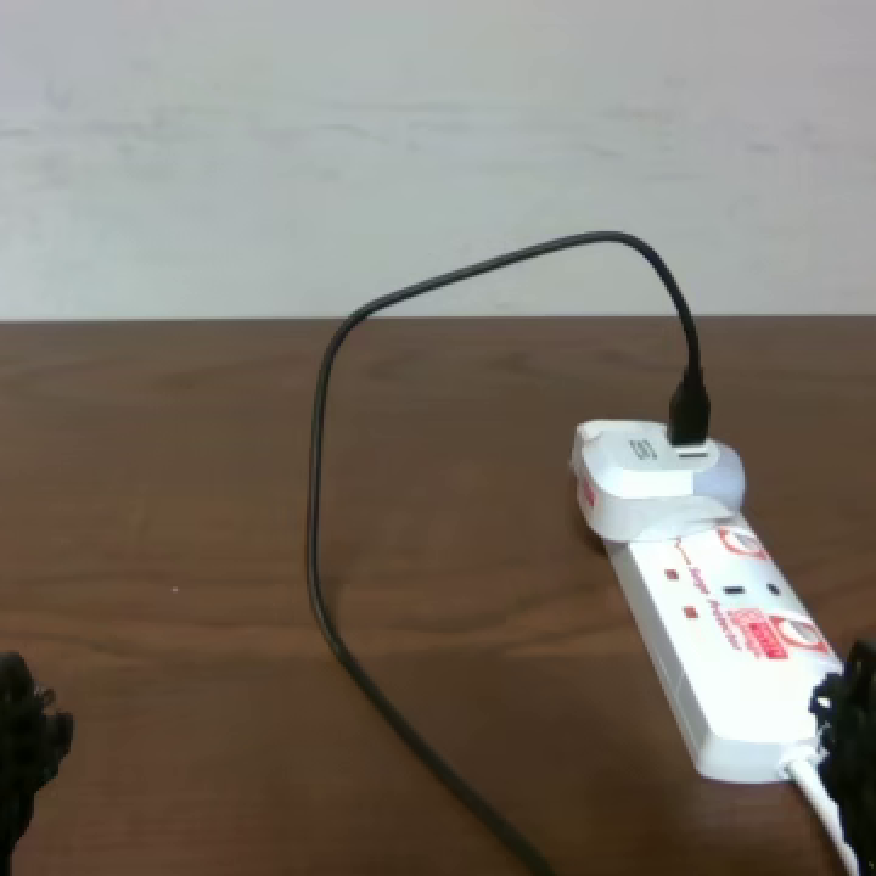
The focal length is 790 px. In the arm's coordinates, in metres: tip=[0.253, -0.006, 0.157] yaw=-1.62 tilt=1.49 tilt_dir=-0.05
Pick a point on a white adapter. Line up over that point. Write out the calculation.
White adapter: at (638, 478)
Where the gripper would land: below the image
Gap right in the image ~ 0.091 m
Gap up in the image ~ 0.220 m
Image right, in the arm's axes = (cos(yaw), sin(yaw)) = (cos(-1.62), sin(-1.62)) = (-0.049, -0.999)
Image up, in the arm's axes = (-sin(yaw), cos(yaw)) = (0.999, -0.049)
Move = gap right * image right + gap up * image up = 0.091 * (-0.049, -0.999) + 0.220 * (0.999, -0.049) = (0.215, -0.102) m
Goal = tip + move = (0.253, -0.006) + (0.215, -0.102) = (0.468, -0.108) m
Distance to move = sqrt(0.215**2 + (-0.102)**2) = 0.238 m
Already lined up (within 0.02 m)? 0.238 >= 0.02, so no
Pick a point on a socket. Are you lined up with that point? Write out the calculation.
Socket: at (728, 638)
Where the gripper would land: below the image
Gap right in the image ~ 0.113 m
Gap up in the image ~ 0.153 m
Image right, in the arm's axes = (cos(yaw), sin(yaw)) = (cos(-1.62), sin(-1.62)) = (-0.049, -0.999)
Image up, in the arm's axes = (-sin(yaw), cos(yaw)) = (0.999, -0.049)
Move = gap right * image right + gap up * image up = 0.113 * (-0.049, -0.999) + 0.153 * (0.999, -0.049) = (0.147, -0.120) m
Goal = tip + move = (0.253, -0.006) + (0.147, -0.120) = (0.400, -0.126) m
Distance to move = sqrt(0.147**2 + (-0.120)**2) = 0.190 m
Lined up (within 0.02 m)? 0.190 >= 0.02, so no
